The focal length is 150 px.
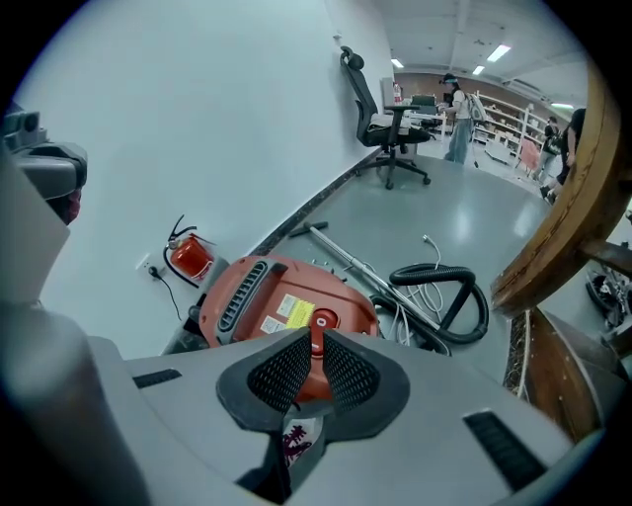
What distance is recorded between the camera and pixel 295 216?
989 millimetres

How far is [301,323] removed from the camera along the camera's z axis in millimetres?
179

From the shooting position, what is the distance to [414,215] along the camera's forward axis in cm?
86.1

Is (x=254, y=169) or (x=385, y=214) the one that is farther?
(x=385, y=214)

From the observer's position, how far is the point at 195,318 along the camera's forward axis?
213 mm

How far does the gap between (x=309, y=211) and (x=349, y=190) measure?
437 millimetres

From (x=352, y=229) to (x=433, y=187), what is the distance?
0.922 meters

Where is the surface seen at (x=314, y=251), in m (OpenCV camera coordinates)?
(-0.013, -0.017, 0.844)

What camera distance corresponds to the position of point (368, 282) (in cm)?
65.5

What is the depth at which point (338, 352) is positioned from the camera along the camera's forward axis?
86 mm

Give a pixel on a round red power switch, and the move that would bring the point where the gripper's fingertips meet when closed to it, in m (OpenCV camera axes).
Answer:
(323, 320), offset (0.015, 0.028, 0.068)

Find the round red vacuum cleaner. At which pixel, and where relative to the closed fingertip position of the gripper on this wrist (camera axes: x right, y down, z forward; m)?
[266,295], offset (-0.068, 0.008, 0.105)

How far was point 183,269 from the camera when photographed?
1.479 feet

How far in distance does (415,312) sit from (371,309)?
394mm

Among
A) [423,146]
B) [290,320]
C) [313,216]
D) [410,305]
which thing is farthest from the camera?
[423,146]

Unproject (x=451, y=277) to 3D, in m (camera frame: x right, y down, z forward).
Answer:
(0.351, 0.059, 0.310)

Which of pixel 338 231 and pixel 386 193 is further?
pixel 386 193

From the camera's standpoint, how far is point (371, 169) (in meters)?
1.459

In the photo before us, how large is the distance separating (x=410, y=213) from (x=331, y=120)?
0.890m
